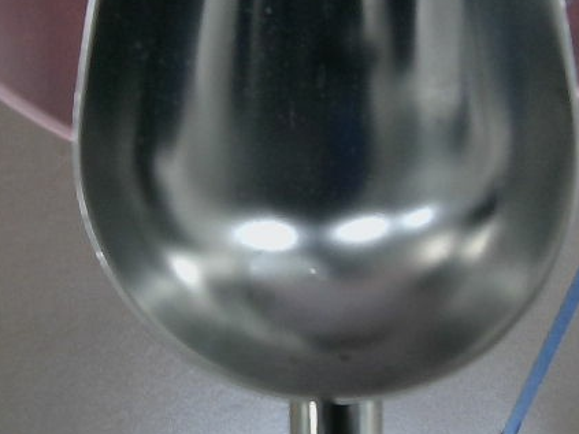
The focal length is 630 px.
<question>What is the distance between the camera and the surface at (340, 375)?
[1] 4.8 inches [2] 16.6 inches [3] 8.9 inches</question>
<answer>[1]</answer>
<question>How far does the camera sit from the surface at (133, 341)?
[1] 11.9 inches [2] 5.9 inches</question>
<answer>[1]</answer>
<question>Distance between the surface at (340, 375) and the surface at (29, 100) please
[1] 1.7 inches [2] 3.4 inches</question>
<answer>[2]</answer>
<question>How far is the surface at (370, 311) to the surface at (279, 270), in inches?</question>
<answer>0.8 inches</answer>
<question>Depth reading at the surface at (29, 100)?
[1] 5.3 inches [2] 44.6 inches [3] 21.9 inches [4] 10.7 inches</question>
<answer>[1]</answer>
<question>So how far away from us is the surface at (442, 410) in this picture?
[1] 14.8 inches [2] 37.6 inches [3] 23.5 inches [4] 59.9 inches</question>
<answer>[1]</answer>
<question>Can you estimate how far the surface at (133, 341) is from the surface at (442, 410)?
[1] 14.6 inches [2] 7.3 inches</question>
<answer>[2]</answer>
